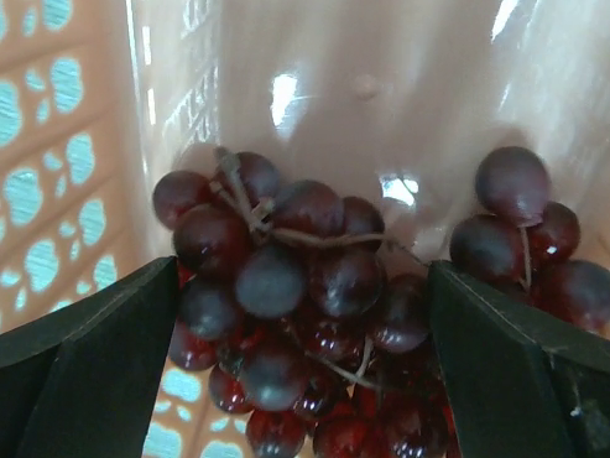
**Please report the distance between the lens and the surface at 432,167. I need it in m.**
0.148 metres

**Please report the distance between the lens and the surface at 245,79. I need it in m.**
0.141 metres

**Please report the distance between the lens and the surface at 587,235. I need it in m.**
0.147 metres

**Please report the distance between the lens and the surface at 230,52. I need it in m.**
0.137 metres

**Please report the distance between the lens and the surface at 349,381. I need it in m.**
0.158 metres

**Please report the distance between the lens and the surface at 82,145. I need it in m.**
0.134 metres

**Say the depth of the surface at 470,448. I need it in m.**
0.108 metres

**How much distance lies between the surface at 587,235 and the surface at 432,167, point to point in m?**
0.052 metres

